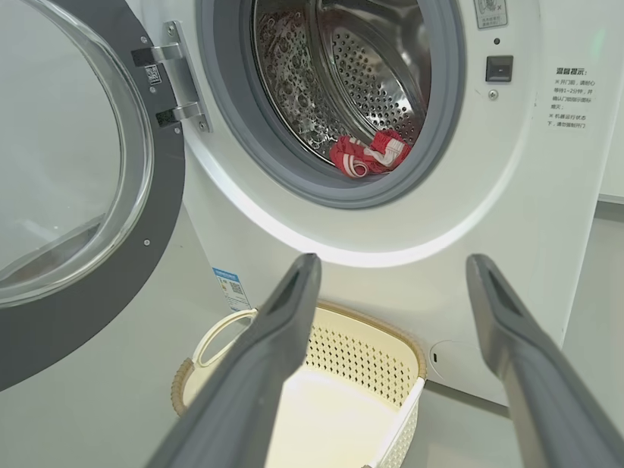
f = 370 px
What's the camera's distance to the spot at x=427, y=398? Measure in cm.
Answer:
54.4
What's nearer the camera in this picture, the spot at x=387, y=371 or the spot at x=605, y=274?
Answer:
spot at x=387, y=371
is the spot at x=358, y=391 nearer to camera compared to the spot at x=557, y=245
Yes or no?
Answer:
no
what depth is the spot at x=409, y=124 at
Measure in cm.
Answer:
49.0
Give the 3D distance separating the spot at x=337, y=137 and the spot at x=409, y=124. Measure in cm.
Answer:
10.6
